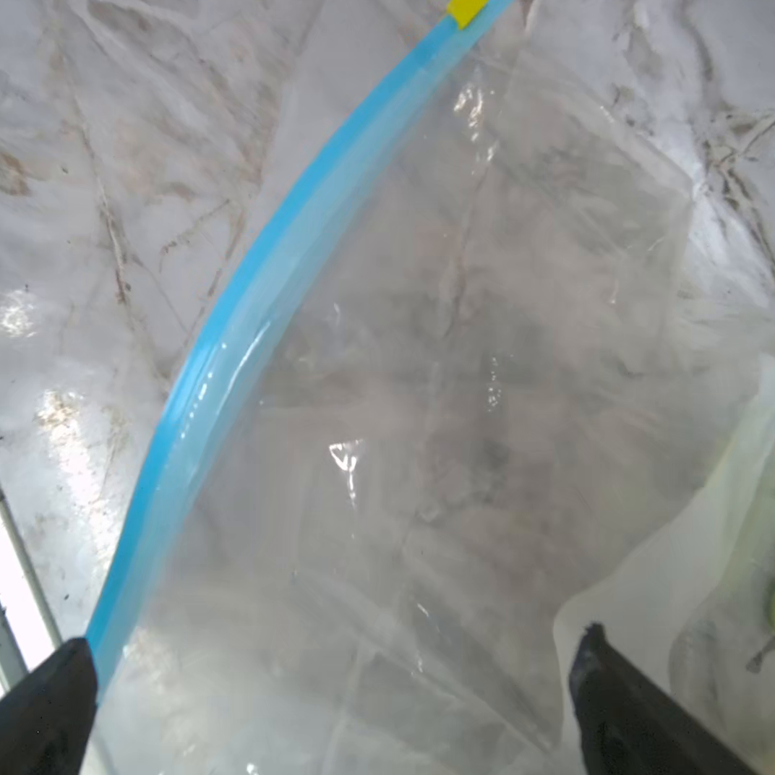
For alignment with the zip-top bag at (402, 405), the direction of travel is right.
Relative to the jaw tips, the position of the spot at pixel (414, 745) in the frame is lower.
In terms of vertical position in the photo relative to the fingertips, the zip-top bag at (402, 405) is further up.
